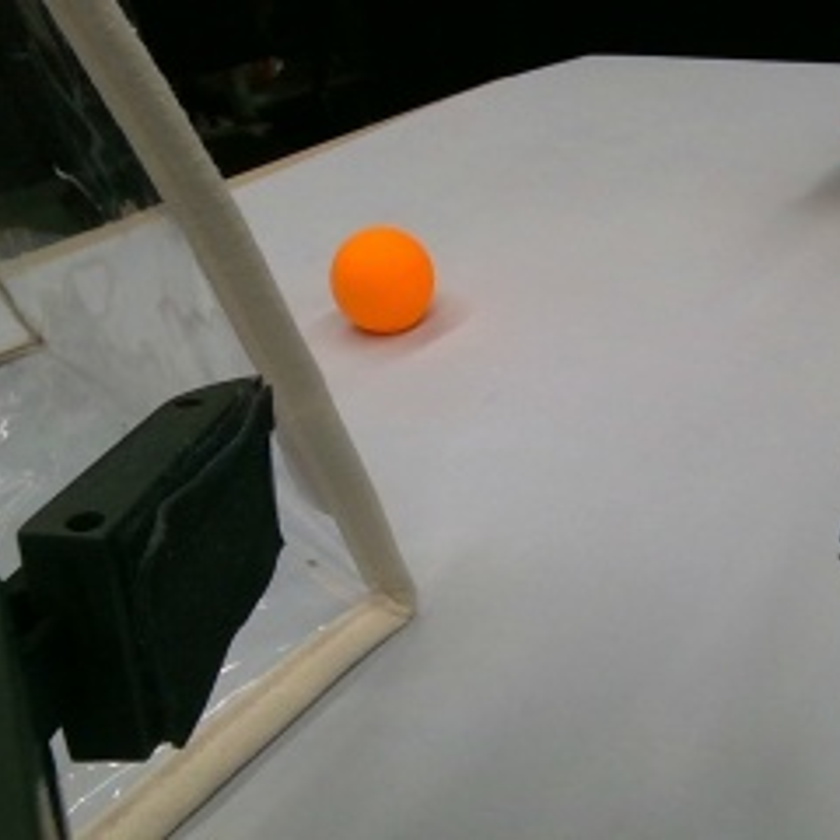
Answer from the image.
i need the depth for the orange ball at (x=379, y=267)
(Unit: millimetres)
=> 281
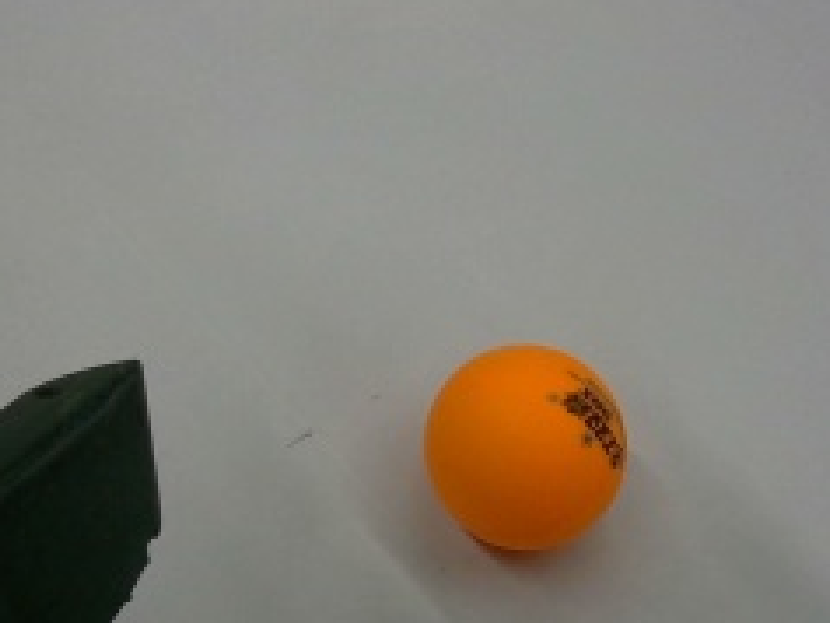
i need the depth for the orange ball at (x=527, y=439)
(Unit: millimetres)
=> 134
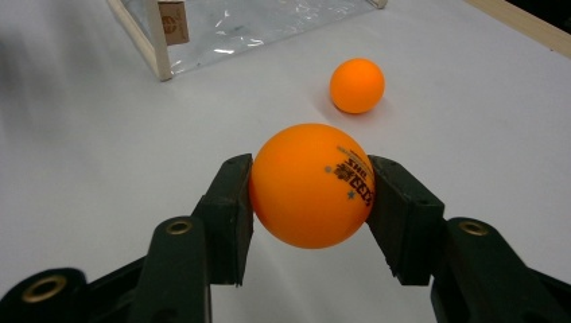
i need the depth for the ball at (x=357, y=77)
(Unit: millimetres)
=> 203
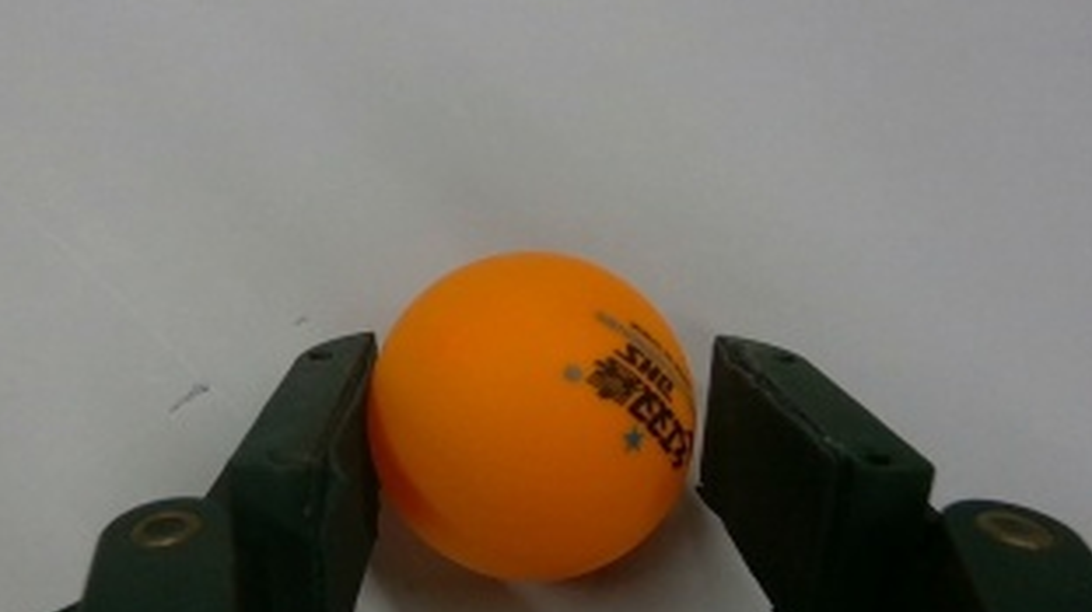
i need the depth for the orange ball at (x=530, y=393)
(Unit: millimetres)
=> 68
